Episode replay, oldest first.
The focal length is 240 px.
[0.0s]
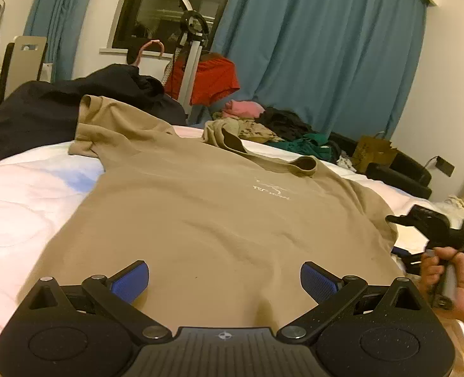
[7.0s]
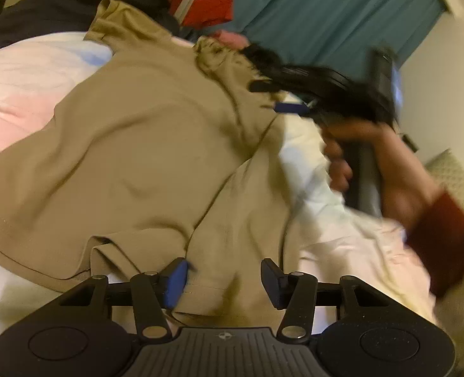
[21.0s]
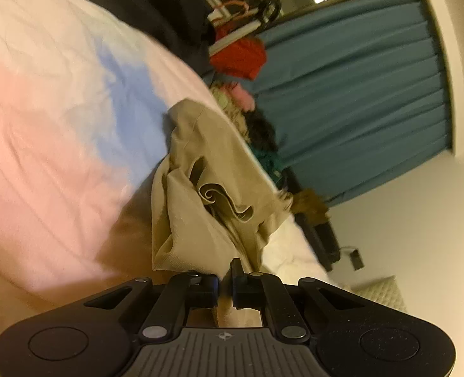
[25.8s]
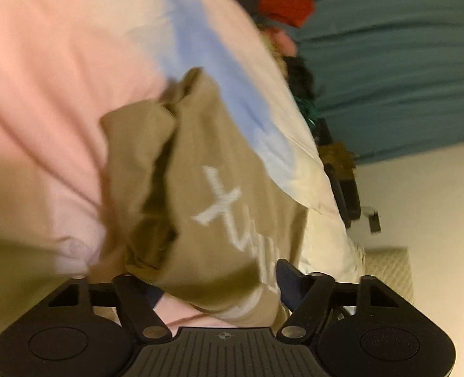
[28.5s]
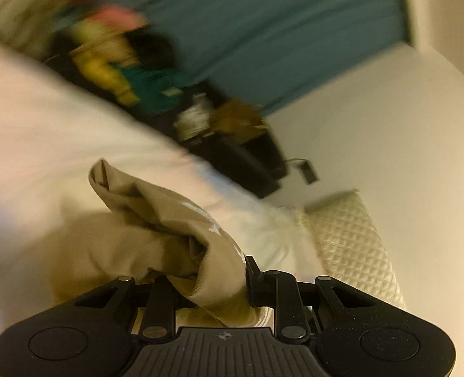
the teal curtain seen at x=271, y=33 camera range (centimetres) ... 131
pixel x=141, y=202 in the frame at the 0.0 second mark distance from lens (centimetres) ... 26
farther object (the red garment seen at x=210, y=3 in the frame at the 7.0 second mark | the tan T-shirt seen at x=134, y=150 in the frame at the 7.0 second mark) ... red garment
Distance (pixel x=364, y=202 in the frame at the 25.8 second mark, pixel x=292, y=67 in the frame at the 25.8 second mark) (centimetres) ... 132
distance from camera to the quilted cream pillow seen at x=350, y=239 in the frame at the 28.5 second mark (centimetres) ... 121
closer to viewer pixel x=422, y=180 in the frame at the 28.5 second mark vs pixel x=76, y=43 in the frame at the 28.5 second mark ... pixel x=76, y=43 in the frame at the 28.5 second mark
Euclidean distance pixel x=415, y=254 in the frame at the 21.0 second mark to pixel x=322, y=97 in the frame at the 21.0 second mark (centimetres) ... 139
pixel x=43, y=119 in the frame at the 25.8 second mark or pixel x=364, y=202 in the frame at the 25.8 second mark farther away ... pixel x=364, y=202 in the frame at the 25.8 second mark
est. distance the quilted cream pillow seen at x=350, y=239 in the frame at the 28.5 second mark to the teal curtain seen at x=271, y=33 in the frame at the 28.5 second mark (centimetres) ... 137
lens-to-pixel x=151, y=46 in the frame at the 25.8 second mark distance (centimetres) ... 18
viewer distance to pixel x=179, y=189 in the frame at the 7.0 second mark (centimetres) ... 23
